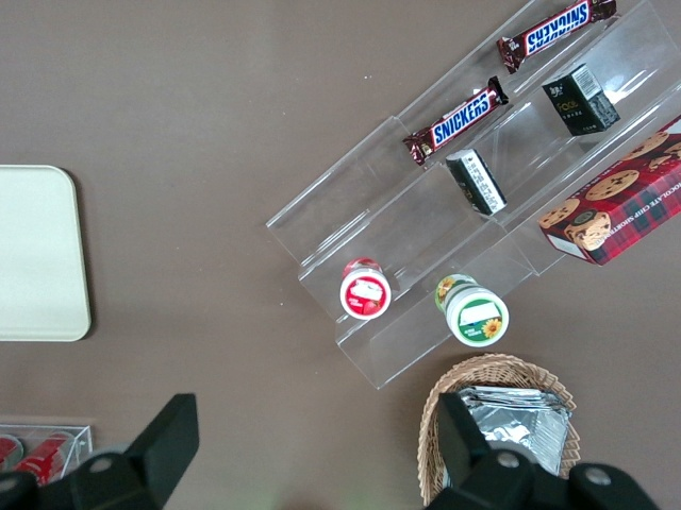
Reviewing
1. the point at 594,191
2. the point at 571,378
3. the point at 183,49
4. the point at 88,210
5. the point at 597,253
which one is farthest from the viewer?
the point at 571,378

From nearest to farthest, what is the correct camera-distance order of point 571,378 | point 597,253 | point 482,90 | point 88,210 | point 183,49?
point 597,253 < point 482,90 < point 183,49 < point 88,210 < point 571,378

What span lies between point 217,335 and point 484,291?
0.418 m

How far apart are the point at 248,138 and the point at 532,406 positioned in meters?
0.533

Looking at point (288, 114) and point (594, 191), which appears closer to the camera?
point (594, 191)

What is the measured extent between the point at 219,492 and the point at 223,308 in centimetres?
30.4

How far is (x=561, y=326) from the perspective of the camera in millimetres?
630

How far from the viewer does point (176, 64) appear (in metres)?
0.555

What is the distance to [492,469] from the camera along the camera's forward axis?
97mm

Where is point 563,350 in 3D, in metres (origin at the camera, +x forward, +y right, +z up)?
(0.638, 0.325, -0.148)

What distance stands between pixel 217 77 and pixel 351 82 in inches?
6.94

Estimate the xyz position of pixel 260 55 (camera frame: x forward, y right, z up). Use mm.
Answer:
(553, -113, 256)

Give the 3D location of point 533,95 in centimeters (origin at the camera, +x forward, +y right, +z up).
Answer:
(55.1, 24.2, 20.4)

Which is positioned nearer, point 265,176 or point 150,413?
point 265,176

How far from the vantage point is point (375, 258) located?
1.962 feet

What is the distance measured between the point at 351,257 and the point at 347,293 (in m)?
0.195

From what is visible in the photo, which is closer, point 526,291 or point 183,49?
point 183,49

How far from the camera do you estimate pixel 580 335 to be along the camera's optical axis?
63.4 centimetres

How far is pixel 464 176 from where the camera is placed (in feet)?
1.446

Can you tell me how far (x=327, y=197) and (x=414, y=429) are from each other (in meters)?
0.385

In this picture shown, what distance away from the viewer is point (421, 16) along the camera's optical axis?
1.788 feet

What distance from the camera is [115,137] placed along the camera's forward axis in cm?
57.3

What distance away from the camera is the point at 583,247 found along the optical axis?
365mm
